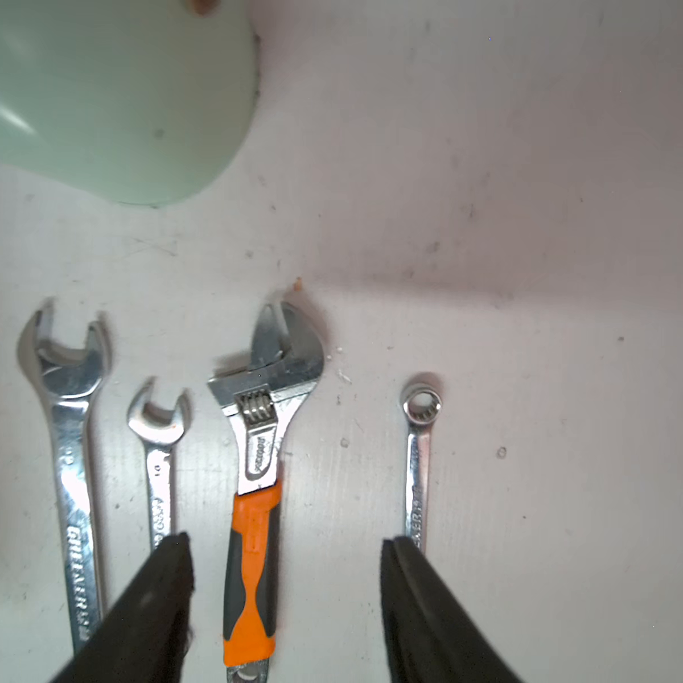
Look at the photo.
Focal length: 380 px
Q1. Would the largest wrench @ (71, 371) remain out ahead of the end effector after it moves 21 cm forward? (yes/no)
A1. No.

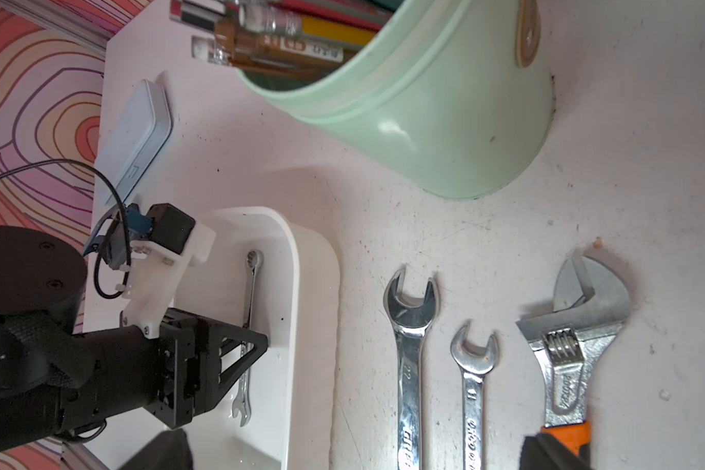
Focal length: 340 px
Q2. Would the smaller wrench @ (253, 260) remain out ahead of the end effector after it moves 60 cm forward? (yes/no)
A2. No.

